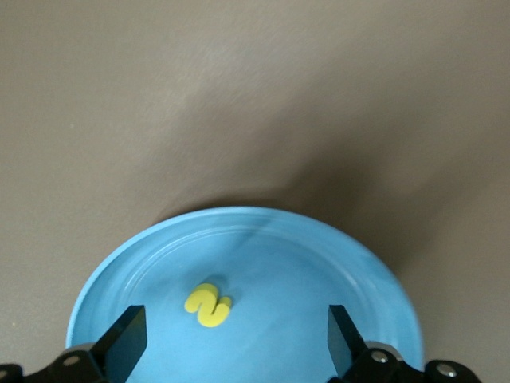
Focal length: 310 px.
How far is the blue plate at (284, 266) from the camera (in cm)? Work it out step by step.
Actual size ≈ 17.0 cm
Edges: (79, 295), (406, 295)
Size in the image = 406 - 79 = 327 px
Depth = focal length * actual size / size in the image = 310 * 17.0 / 327 = 16.1 cm
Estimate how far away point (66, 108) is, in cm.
16.4
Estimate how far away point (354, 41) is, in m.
0.155
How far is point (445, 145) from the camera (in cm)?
16.8
